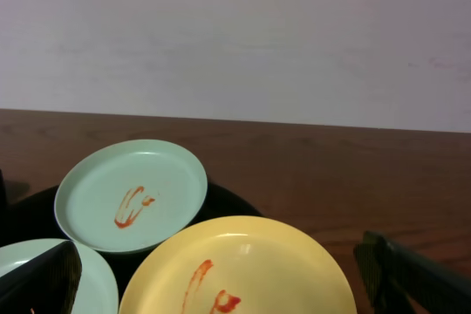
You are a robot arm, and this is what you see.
To line up with the yellow plate at [283, 261], the gripper must shift right.
Seen from the hand camera, aiming at the yellow plate at [283, 261] calls for a shift down.
The straight-line distance between the gripper tips and the back mint plate at [130, 194] is 288 millimeters.
